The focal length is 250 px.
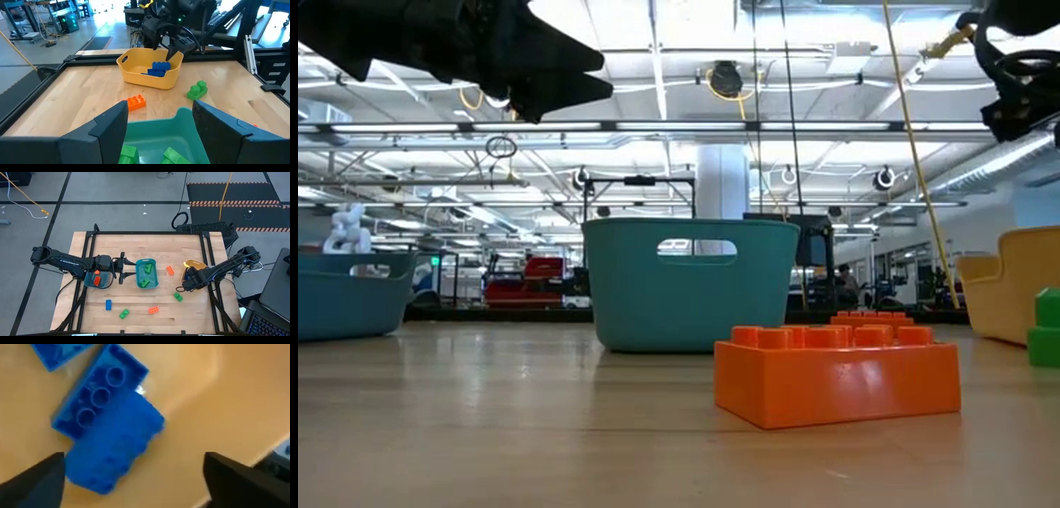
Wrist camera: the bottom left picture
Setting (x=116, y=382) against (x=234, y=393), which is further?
(x=234, y=393)

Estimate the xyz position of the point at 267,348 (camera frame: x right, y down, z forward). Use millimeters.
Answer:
(76, -49, 165)

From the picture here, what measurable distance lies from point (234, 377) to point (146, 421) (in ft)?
0.259

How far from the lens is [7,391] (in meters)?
0.153

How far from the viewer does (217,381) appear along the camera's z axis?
200mm

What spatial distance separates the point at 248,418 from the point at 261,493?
10.3cm

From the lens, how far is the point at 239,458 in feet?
0.501

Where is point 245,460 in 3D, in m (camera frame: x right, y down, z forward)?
(0.057, 0.020, 0.150)

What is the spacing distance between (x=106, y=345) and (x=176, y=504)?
0.105 metres

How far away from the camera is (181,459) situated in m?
0.171

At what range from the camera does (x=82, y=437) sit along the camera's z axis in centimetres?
15.6

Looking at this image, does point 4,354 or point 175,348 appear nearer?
point 4,354

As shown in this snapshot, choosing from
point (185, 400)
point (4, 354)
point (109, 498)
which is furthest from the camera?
point (185, 400)

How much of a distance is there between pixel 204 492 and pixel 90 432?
0.076 meters

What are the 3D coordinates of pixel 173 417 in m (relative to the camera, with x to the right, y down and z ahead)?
(0.022, -0.007, 0.197)

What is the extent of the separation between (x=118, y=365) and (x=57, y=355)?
1.52 inches

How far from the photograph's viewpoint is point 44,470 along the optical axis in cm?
8.1

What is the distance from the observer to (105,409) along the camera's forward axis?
15.5cm

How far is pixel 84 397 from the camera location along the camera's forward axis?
6.14 inches

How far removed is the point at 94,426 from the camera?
0.506 ft

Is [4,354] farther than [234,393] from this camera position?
No

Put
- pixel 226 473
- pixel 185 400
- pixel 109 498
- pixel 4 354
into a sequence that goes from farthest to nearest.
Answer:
pixel 185 400, pixel 109 498, pixel 4 354, pixel 226 473
